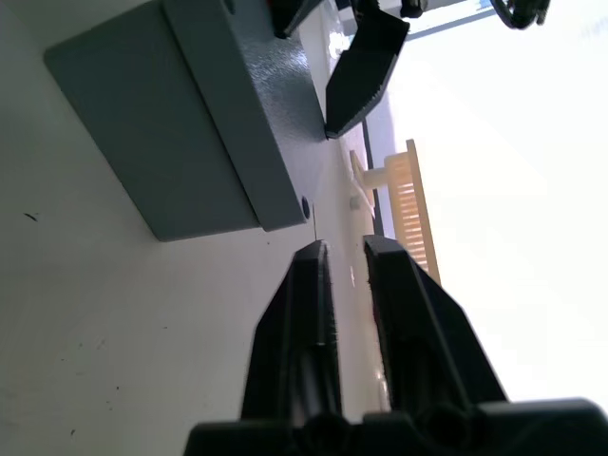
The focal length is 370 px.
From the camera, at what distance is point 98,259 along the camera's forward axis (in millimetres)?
111

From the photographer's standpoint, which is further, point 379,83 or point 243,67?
point 379,83

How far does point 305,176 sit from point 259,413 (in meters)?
0.08

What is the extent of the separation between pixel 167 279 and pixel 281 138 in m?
0.07

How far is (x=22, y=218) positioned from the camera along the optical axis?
9.2 cm

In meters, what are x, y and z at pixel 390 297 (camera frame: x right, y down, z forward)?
(0.017, 0.014, 0.072)

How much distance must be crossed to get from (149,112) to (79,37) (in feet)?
0.08

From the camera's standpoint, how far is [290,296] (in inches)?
3.02

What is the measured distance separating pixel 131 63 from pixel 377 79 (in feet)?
0.35

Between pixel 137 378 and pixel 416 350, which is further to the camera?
pixel 137 378

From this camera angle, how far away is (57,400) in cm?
9.4

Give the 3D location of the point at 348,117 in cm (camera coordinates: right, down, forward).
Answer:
(1.9, -4.9, 16.5)

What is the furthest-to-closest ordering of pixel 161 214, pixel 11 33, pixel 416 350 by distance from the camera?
pixel 161 214 → pixel 11 33 → pixel 416 350

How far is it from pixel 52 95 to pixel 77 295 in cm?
5.8

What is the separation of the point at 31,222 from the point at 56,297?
2.1 cm

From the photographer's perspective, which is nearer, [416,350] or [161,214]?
[416,350]

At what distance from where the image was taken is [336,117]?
0.17 m

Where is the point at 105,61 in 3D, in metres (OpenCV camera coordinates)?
(-0.055, -0.046, 0.099)

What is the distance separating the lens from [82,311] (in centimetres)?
10.4

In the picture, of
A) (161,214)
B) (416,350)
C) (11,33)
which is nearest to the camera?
(416,350)

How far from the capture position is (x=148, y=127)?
0.11 meters

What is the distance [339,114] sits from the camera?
6.55 inches

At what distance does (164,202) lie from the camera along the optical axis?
125mm
